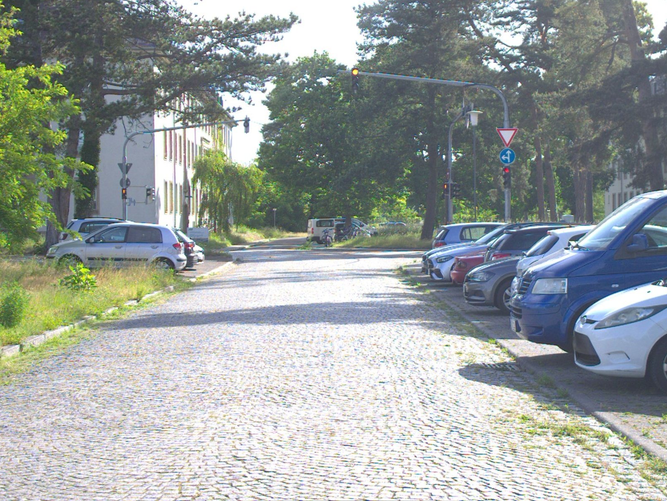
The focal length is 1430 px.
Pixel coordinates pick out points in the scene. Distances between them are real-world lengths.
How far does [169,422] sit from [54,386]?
3.22 m

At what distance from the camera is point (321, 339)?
18508 millimetres

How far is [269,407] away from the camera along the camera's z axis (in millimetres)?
11842

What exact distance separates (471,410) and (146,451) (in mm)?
3427

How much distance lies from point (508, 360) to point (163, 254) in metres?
22.7

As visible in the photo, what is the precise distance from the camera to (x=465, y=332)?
2055 centimetres

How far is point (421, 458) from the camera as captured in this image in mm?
9500

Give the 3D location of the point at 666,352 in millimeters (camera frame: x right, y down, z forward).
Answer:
(3044, 928, 13073)

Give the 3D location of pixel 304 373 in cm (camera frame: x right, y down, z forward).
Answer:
(-30, 125, 1468)

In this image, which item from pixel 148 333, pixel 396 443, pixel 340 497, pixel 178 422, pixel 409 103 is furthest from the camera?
pixel 409 103

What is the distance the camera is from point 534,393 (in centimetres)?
1371

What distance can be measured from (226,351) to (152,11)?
42.9 meters

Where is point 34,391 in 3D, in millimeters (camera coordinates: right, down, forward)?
(-2812, 1319, 13492)

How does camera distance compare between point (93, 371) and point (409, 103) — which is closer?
point (93, 371)

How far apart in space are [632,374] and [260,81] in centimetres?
4803

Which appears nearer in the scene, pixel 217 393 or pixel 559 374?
pixel 217 393

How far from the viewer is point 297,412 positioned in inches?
464

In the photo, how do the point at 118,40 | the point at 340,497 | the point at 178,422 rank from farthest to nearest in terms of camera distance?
the point at 118,40, the point at 178,422, the point at 340,497

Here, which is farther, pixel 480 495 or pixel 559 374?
pixel 559 374

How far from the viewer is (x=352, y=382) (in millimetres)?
13866

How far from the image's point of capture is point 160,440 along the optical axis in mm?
10020

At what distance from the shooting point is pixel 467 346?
18.2m

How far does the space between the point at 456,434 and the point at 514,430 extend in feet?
2.23
